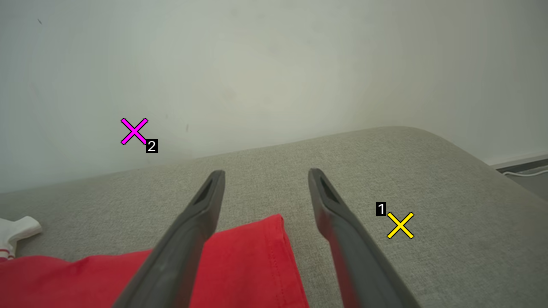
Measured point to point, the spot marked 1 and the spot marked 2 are 49.6cm apart.
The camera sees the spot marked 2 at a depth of 44.2cm.
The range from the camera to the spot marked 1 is 18.6cm.
